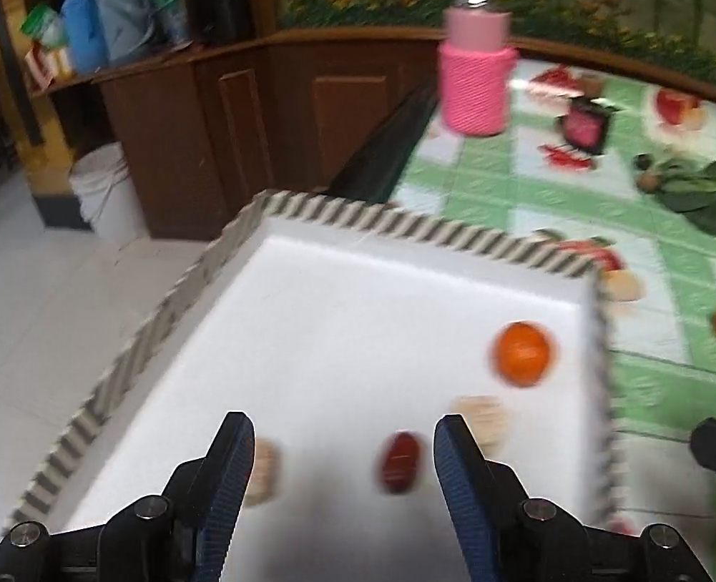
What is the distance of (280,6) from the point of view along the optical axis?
1173 millimetres

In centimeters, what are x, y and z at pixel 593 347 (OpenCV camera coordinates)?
(12.8, 2.9, 21.4)

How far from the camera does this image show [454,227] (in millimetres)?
260

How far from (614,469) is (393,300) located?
0.515 feet

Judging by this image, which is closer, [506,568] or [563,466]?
[506,568]

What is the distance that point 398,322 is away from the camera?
0.816 feet

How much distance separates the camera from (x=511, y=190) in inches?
14.86

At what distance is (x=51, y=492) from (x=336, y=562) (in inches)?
5.09

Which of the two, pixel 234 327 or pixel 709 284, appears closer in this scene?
pixel 234 327

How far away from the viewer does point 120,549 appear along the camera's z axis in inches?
2.32

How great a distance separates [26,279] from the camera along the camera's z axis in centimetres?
157.4

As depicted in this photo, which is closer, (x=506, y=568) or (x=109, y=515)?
(x=506, y=568)

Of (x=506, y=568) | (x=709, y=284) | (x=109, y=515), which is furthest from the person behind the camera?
(x=709, y=284)

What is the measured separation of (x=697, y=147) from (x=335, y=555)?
669mm

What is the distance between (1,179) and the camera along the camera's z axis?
2.594 m

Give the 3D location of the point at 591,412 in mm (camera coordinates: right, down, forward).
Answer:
(115, 57, 188)

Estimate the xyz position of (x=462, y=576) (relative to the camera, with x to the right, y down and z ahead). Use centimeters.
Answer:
(4.3, 11.2, 14.5)

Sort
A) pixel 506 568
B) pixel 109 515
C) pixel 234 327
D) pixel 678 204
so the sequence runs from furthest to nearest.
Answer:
pixel 678 204
pixel 234 327
pixel 109 515
pixel 506 568

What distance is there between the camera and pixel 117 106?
4.178 feet

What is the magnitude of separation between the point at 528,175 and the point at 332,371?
296 mm

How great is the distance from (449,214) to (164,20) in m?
1.379

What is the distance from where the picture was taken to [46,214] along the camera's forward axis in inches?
71.71
